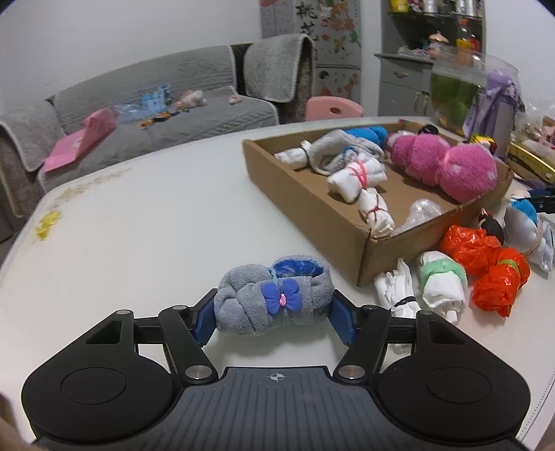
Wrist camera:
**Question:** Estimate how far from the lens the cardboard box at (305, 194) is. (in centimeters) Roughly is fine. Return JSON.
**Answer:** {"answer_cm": 20}

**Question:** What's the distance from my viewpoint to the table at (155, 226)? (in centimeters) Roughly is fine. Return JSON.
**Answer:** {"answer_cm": 25}

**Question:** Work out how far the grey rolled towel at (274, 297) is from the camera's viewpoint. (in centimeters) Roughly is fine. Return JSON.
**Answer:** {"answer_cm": 12}

